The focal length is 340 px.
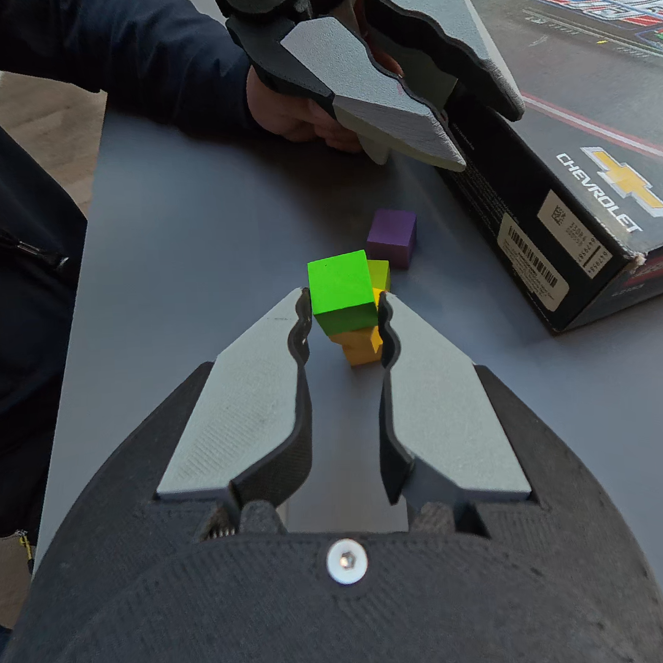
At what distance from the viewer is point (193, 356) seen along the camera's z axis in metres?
0.23

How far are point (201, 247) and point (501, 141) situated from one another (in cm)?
21.0

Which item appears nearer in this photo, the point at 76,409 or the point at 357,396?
the point at 357,396

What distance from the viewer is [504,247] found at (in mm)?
192

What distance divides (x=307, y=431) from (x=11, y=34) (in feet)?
1.45

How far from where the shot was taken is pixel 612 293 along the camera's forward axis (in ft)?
0.45

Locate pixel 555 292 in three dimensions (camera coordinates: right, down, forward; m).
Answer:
(0.110, -0.019, 0.162)

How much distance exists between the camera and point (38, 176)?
0.35 m

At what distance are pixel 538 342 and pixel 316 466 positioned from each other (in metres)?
0.14

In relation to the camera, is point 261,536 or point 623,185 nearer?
point 261,536

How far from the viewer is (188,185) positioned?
295 mm

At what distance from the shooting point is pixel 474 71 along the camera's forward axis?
0.14m

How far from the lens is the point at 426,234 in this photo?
22.4 centimetres

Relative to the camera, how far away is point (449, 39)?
0.14 meters

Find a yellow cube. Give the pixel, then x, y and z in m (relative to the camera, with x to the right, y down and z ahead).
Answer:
(361,355), at (0.017, 0.013, 0.187)

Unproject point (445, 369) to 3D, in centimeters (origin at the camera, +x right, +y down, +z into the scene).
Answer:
(3.1, 1.0, 9.2)

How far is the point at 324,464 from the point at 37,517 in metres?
0.39
